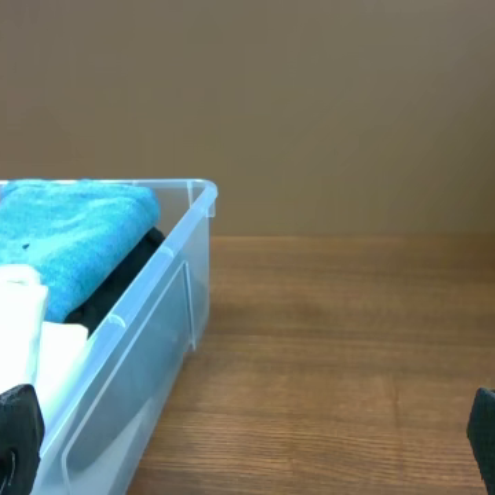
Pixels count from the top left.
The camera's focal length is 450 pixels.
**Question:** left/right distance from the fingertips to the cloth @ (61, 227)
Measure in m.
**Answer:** Something like 0.181 m left.

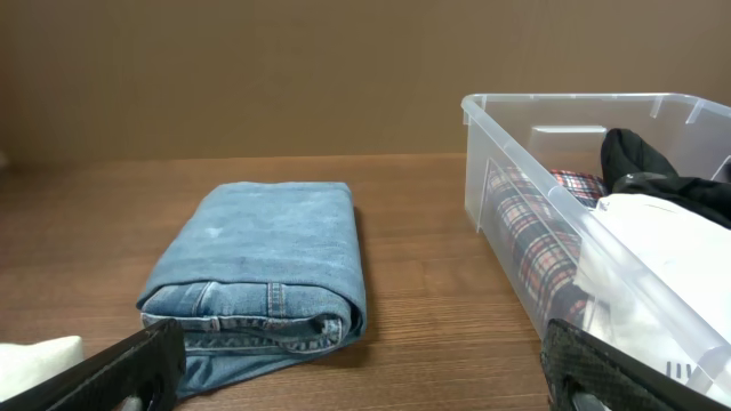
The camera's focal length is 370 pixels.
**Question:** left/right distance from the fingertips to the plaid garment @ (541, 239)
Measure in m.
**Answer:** Something like 0.128 m right.

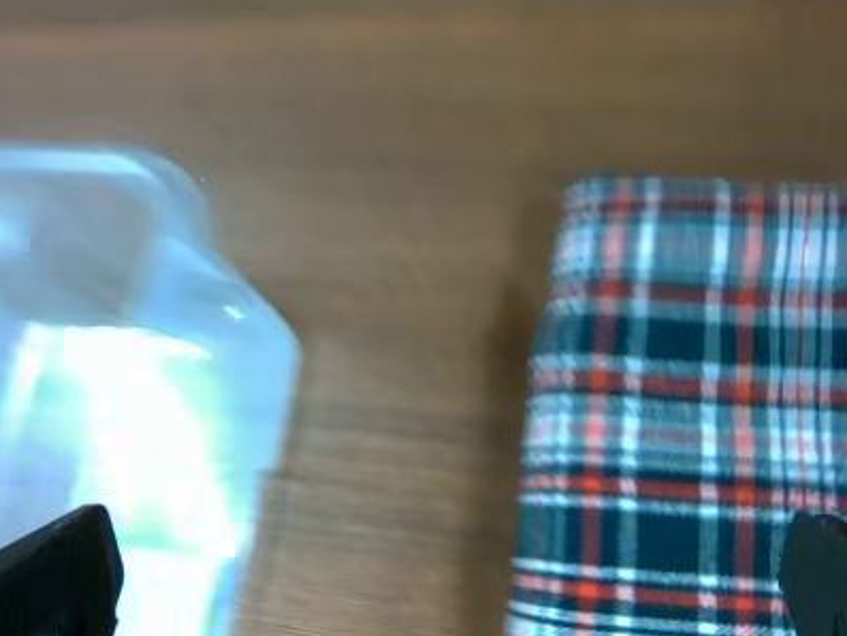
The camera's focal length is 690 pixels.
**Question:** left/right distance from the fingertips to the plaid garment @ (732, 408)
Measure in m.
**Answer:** Something like 0.096 m right.

